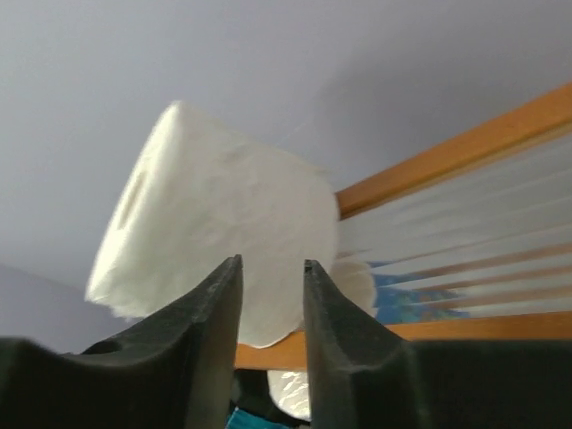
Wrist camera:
Where along the depth axis is pixel (138, 176), counting from the camera?
247 mm

200 mm: is pixel (415, 56) farther than that from the camera?
Yes

Find the depth of pixel (475, 371).
32 mm

what depth is pixel (145, 210) at
186 mm

Please compute the straight-line distance between pixel (475, 371) and pixel (145, 210).
172 mm

